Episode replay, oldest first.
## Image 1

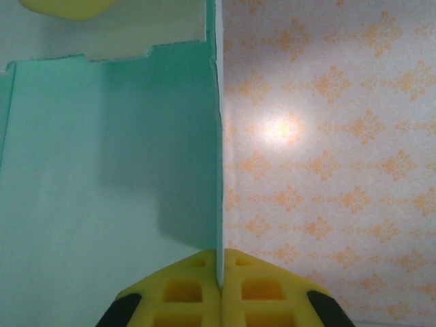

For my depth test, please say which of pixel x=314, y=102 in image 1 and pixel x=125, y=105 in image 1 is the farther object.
pixel x=314, y=102 in image 1

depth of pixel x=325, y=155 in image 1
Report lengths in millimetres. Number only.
477

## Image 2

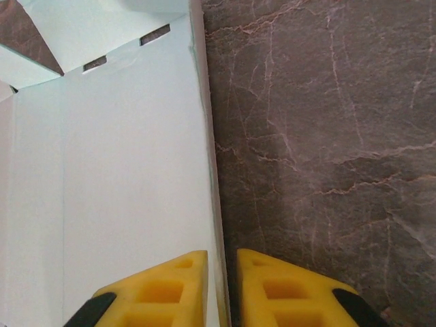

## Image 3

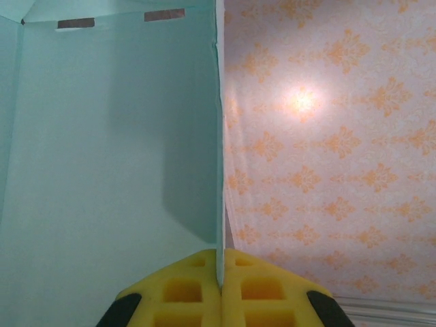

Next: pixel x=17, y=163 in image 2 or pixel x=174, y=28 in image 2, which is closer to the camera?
pixel x=174, y=28 in image 2

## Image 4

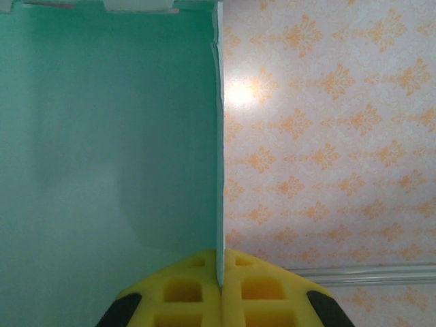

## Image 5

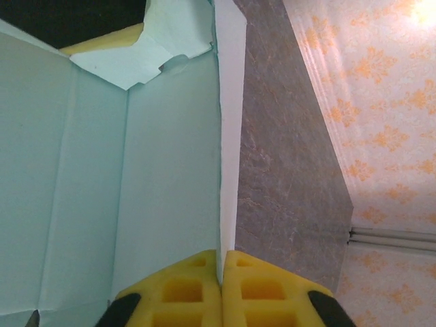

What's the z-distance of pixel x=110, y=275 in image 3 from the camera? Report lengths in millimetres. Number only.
145

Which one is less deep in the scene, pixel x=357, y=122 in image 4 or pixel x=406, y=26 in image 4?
pixel x=406, y=26 in image 4

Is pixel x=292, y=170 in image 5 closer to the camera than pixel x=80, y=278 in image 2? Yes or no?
no

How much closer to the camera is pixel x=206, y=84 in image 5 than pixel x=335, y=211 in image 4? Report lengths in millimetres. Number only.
445

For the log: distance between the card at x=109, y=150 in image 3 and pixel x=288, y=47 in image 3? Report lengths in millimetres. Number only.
325

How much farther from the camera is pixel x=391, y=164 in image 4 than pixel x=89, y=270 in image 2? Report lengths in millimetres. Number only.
387

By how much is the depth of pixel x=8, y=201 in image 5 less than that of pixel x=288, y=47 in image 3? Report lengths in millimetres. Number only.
258

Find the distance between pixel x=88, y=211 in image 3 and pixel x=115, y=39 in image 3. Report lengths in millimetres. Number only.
101

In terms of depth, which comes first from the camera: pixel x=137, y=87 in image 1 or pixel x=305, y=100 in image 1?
pixel x=137, y=87 in image 1

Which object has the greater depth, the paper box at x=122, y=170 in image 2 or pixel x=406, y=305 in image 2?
paper box at x=122, y=170 in image 2

